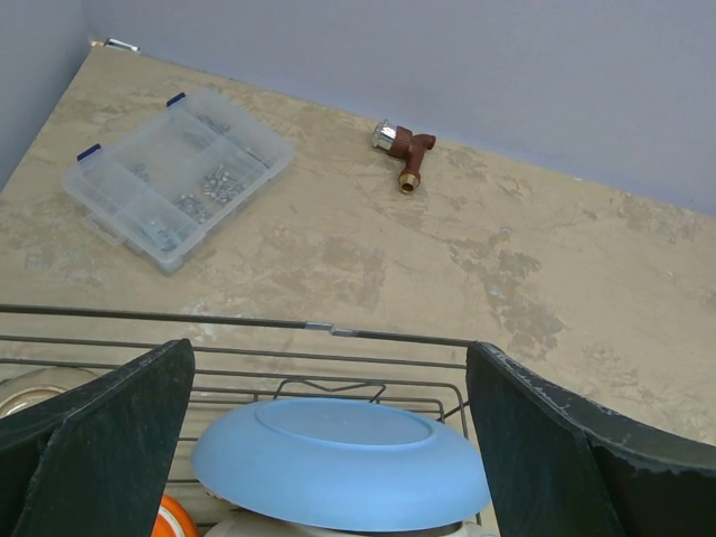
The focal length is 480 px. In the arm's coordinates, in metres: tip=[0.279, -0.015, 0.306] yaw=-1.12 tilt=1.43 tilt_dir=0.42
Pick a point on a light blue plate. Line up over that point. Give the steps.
Light blue plate: pixel (340, 465)
Spot straight below the gripper: (270, 453)
Error right in the image ≈ 0.037 m
Error up in the image ≈ -0.007 m
Image right, in the arm's axes = (cos(yaw), sin(yaw)) = (cos(-1.12), sin(-1.12)) = (0.436, -0.900)
Image up, in the arm's axes = (-sin(yaw), cos(yaw)) = (0.900, 0.436)
Move = error right × image right + error up × image up = 0.037 × (0.436, -0.900) + (-0.007) × (0.900, 0.436) = (0.010, -0.036) m
New position = tip + move = (0.279, -0.015) + (0.010, -0.036) = (0.289, -0.051) m
Length of the move = √(0.010² + (-0.036)²) = 0.037 m
Lined up already (within 0.02 m)? 0.037 ≥ 0.02, so no
